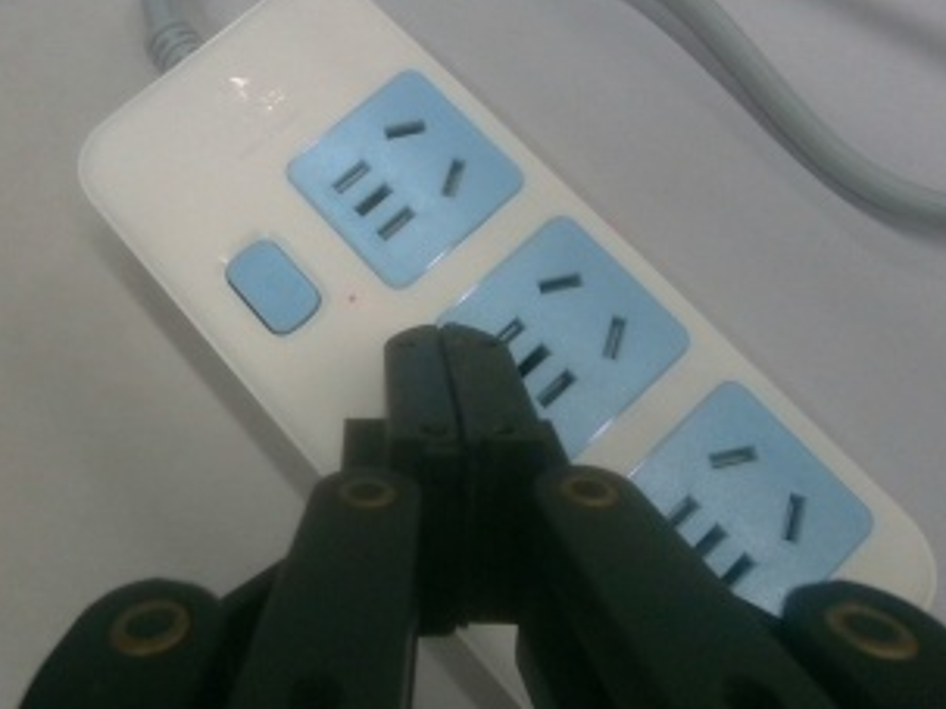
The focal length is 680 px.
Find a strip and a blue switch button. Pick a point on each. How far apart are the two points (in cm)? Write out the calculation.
Strip: pixel (188, 132), depth ≈ 13.4 cm
Blue switch button: pixel (276, 285), depth ≈ 12.6 cm
Offset in the image plane ≈ 3.6 cm
Depth offset = 13.4 - 12.6 = 0.8 cm
Straight-line distance = √(offset in the image plane² + depth offset²) = √(3.6² + 0.8²) = 3.7 cm
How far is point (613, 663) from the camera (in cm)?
5.3
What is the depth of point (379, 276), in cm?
12.6
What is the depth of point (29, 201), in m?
0.163
